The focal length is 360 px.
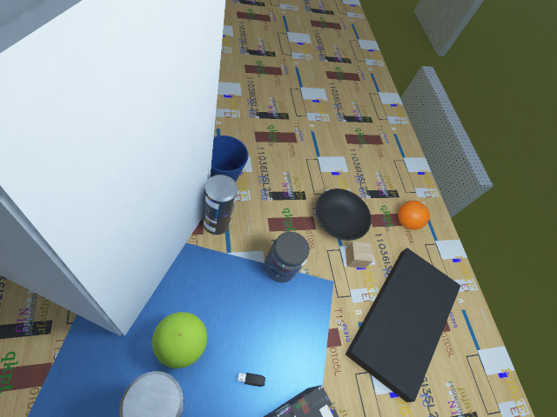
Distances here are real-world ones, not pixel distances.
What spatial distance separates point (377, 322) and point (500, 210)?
1742mm

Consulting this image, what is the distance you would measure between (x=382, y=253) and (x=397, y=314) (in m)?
0.135

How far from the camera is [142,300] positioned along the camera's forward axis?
22.19 inches

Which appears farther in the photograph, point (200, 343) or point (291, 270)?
point (291, 270)

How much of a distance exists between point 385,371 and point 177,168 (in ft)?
1.540

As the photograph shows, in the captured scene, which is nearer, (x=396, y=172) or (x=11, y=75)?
(x=11, y=75)

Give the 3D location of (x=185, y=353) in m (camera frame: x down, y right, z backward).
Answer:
(0.207, -0.132, -0.510)

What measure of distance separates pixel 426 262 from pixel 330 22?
0.817 m

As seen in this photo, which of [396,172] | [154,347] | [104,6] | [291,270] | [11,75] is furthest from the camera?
[396,172]

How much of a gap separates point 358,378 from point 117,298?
41.3cm

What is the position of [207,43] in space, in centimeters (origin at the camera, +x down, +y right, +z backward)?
(-16.4, -7.0, -35.4)

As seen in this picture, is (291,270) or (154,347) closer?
(154,347)

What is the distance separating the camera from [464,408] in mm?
622

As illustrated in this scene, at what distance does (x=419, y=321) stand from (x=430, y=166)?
1.334m

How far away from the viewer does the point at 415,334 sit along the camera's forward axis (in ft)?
2.099

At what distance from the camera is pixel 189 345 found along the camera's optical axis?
51.3cm

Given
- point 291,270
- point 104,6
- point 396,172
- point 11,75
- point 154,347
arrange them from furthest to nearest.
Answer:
point 396,172 > point 291,270 > point 154,347 > point 104,6 > point 11,75

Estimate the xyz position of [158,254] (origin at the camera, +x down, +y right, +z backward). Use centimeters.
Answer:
(7.0, -17.9, -53.4)

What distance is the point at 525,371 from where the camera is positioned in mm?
1552

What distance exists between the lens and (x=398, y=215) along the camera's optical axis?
801 mm

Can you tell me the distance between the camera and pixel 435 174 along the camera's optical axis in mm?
1775

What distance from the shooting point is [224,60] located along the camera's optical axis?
93.2 cm

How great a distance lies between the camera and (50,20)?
175mm
